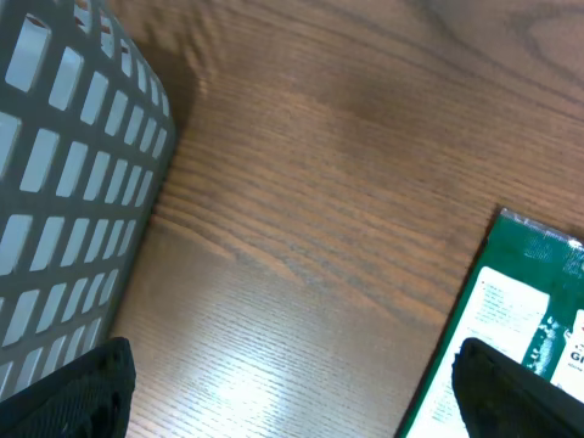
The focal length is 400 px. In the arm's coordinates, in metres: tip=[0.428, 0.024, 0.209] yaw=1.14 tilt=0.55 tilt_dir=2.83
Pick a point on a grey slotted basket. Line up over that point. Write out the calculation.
Grey slotted basket: pixel (39, 135)
Spot straight below the gripper: (310, 286)
Offset right in the picture ≈ -0.104 m
Offset up in the picture ≈ 0.071 m
Picture right, in the arm's axes = (cos(yaw), sin(yaw)) = (cos(1.14), sin(1.14)) = (0.418, 0.909)
Picture up, in the arm's axes = (-sin(yaw), cos(yaw)) = (-0.909, 0.418)
Move = offset right × picture right + offset up × picture up = -0.104 × (0.418, 0.909) + 0.071 × (-0.909, 0.418) = (-0.108, -0.065) m
New position = tip + move = (0.428, 0.024) + (-0.108, -0.065) = (0.320, -0.041) m
Distance to move = √((-0.108)² + (-0.065)²) = 0.126 m
Lined up before the move (within 0.02 m)? 0.126 ≥ 0.02, so no
